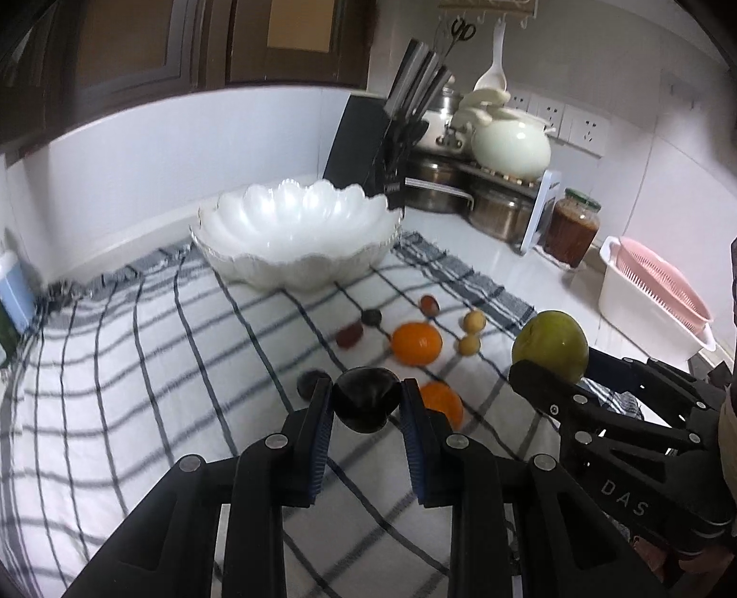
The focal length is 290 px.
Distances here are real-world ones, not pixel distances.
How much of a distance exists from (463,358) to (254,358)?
0.661 ft

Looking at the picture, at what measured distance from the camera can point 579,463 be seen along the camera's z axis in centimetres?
6.7

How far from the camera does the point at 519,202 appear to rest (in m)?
0.473

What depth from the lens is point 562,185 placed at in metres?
0.519

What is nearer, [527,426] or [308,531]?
[308,531]

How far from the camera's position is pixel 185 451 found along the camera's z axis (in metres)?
0.170

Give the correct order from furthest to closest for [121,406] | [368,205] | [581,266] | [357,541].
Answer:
[581,266]
[368,205]
[121,406]
[357,541]

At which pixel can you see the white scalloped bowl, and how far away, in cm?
(299, 241), 42.7 cm

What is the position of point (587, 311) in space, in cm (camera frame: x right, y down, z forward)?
(35.4, 1.6, 37.6)

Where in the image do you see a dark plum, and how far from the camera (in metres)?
(364,402), 0.108 metres

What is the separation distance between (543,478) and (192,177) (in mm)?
539

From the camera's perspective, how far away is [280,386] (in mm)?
233

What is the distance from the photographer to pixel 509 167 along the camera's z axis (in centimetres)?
43.6

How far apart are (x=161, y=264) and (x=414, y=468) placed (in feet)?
1.464

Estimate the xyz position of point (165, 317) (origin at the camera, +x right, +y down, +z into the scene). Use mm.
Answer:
(-235, 18, 280)

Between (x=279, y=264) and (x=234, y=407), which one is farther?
(x=279, y=264)

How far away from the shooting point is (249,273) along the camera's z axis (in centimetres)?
27.9

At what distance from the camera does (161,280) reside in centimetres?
33.1

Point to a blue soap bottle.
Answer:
[9,284]

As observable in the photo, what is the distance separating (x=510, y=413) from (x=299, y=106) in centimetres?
58.2
